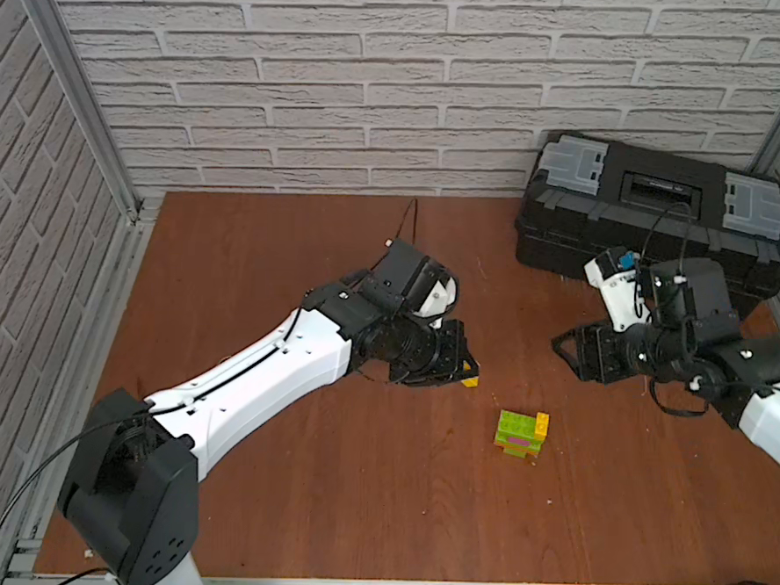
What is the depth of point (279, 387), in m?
0.53
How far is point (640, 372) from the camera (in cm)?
68.9
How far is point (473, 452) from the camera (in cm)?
92.1
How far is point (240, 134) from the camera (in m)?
1.15
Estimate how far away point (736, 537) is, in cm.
85.7
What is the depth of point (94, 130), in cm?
109.8
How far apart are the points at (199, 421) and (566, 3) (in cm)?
80.9
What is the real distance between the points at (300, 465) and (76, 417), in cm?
35.9
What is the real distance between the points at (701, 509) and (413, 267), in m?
0.56
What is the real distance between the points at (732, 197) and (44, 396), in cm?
112.5
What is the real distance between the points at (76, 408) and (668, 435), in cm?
89.5
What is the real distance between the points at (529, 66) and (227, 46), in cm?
48.9
